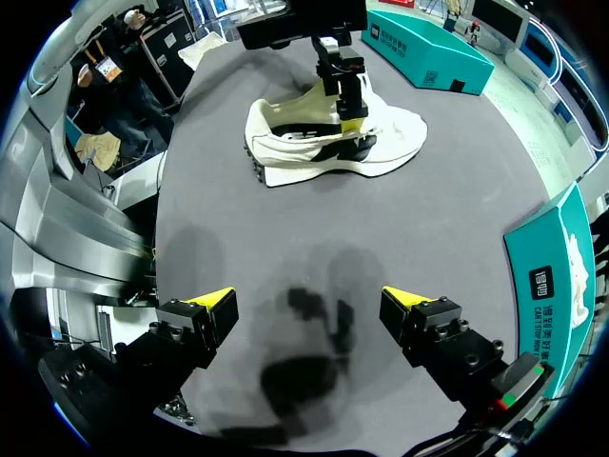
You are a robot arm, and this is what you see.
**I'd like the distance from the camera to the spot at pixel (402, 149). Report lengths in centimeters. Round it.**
From the lens, the spot at pixel (402, 149) is about 27 centimeters away.

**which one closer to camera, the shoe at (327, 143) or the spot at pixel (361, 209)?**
Measured from the camera, the closer of the shoe at (327, 143) and the spot at pixel (361, 209) is the shoe at (327, 143).

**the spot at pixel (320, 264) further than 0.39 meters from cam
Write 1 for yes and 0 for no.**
0

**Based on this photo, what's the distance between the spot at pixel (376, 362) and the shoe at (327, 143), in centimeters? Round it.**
The estimated distance from the shoe at (327, 143) to the spot at pixel (376, 362) is 29 centimeters.

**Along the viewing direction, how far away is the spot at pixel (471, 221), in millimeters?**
The camera sees the spot at pixel (471, 221) at a depth of 258 millimeters.

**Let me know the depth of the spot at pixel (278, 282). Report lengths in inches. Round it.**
Relative to the camera, the spot at pixel (278, 282) sits at a depth of 10 inches.

